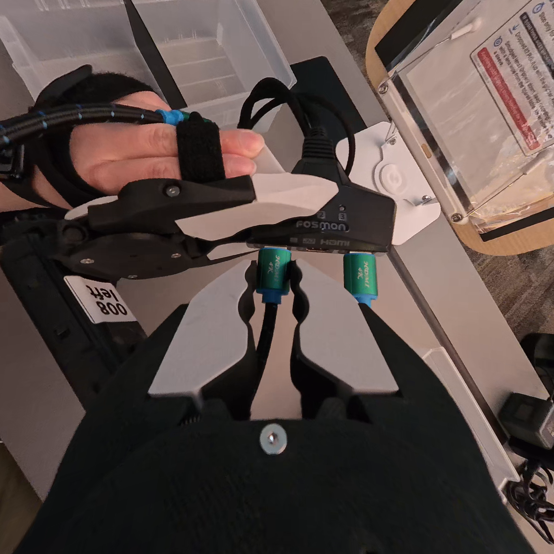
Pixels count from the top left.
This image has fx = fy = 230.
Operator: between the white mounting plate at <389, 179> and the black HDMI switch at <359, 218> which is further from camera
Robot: The white mounting plate lies farther out.
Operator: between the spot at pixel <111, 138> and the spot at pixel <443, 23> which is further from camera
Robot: The spot at pixel <443, 23> lies farther out.
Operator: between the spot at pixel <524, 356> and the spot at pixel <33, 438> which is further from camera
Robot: The spot at pixel <524, 356> lies farther out.
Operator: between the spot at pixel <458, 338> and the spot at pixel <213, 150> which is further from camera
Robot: The spot at pixel <458, 338> lies farther out.
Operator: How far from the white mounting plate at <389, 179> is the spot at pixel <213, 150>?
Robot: About 43.1 centimetres apart.
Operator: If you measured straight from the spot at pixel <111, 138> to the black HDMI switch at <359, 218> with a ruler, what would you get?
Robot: Just about 13.9 centimetres.
